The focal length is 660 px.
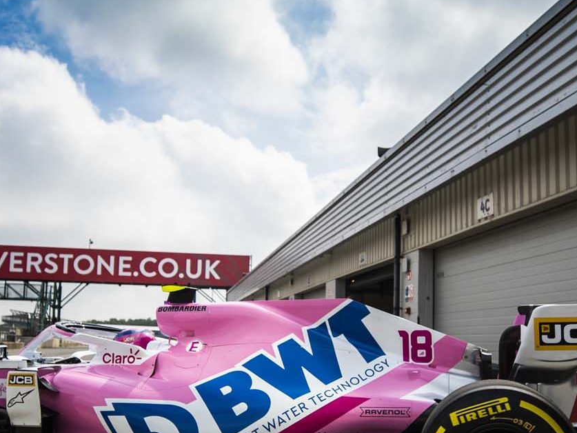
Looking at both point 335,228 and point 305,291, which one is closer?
point 335,228

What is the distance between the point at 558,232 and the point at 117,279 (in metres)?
24.8

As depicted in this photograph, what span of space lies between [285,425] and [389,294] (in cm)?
1732

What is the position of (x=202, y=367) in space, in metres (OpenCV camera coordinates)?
(-0.51, 0.89, 3.78)

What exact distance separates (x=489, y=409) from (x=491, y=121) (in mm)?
7055

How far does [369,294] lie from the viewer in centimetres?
2124

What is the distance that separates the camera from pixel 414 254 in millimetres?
13161

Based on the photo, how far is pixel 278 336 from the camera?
3786 mm

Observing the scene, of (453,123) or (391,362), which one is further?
(453,123)

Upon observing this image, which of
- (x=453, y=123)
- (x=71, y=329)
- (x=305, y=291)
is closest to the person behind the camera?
(x=71, y=329)

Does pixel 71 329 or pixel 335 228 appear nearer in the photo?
pixel 71 329

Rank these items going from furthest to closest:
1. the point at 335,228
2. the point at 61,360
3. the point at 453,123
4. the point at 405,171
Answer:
the point at 335,228, the point at 405,171, the point at 453,123, the point at 61,360

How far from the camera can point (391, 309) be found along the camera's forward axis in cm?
1793

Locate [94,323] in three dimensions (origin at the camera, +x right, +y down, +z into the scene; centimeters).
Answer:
(-237, 131, 780)

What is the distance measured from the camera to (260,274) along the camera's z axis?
107 ft

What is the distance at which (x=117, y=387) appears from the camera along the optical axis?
376 centimetres

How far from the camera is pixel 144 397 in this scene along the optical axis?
11.9 ft

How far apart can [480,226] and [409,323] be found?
23.5 feet

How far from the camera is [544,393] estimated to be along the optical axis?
3399 mm

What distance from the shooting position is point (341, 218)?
17.6m

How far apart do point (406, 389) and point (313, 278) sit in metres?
20.3

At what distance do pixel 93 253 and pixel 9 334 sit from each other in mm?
18105

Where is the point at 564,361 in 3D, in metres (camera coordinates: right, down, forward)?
(1.37, 0.73, 3.38)
